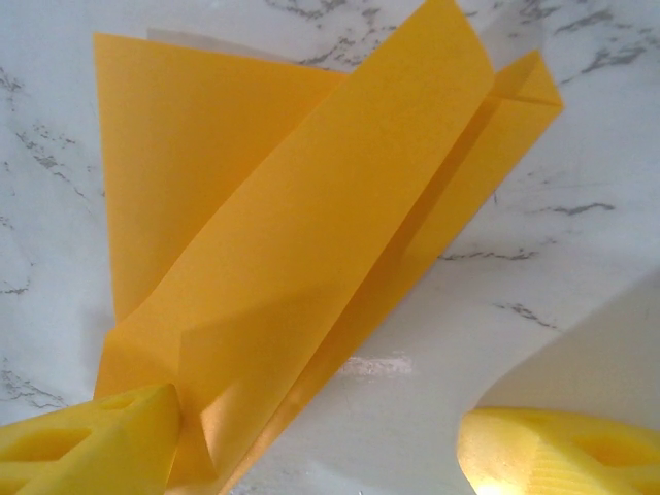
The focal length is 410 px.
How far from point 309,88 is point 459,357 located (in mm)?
61

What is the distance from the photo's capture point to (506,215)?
72 mm

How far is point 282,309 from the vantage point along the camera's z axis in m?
0.084

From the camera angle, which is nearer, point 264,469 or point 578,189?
point 578,189

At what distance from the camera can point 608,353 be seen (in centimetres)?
7.4

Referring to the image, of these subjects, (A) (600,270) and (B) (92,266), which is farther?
(B) (92,266)

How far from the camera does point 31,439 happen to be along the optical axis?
68 millimetres

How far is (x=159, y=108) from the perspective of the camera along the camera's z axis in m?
0.085

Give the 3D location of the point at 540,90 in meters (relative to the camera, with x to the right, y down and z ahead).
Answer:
(0.034, -0.026, 0.064)

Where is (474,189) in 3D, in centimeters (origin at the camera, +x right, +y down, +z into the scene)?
(2.5, -1.1, 7.1)

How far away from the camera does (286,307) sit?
3.31 inches

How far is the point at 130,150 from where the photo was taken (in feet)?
0.294

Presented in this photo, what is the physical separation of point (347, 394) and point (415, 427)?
1.7cm

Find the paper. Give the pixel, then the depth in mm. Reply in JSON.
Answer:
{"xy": [290, 237], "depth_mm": 79}

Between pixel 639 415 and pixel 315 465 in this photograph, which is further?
pixel 315 465

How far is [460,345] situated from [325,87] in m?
0.057

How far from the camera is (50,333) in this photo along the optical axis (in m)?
0.123

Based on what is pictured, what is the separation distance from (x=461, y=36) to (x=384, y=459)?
91mm
